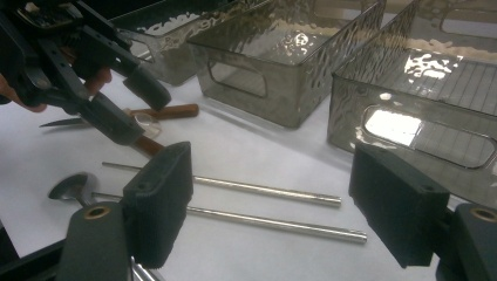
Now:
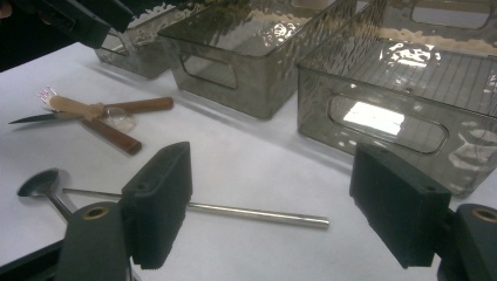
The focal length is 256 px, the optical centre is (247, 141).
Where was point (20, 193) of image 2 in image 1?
[51, 196]
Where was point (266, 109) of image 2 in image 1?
[294, 118]
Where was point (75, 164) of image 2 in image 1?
[103, 168]
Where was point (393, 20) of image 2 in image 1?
[421, 31]
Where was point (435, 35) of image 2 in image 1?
[466, 46]
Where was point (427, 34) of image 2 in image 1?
[457, 45]
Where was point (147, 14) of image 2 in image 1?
[170, 22]
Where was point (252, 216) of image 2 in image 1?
[284, 227]
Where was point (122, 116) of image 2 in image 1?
[149, 122]
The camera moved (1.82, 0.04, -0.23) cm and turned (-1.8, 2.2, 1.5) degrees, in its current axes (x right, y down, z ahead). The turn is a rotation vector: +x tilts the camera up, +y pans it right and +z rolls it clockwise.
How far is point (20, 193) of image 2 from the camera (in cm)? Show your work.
Match in image 1: (51, 196)
Lens distortion: small
Without the rotation = (51, 196) rotated by (1.8, -2.2, -1.5) degrees = (38, 195)
Parallax in x = 38 - 20 = 18 px
Pixels from centre = 38 - 247 = -209 px
Depth = (focal length * move right - pixels from centre * move ahead) / parallax = (256 * 1.82 - (-209) * (-0.23)) / 18 = (465.92 - 48.07) / 18 = 417.85 / 18 = 23.2 cm
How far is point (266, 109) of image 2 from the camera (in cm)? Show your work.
Match in image 1: (294, 118)
Lens distortion: small
Without the rotation = (294, 118) rotated by (1.8, -2.2, -1.5) degrees = (283, 109)
Parallax in x = 283 - 266 = 17 px
Pixels from centre = 283 - 247 = 36 px
Depth = (focal length * move right - pixels from centre * move ahead) / parallax = (256 * 1.82 - 36 * (-0.23)) / 17 = (465.92 - (-8.28)) / 17 = 474.2 / 17 = 27.9 cm
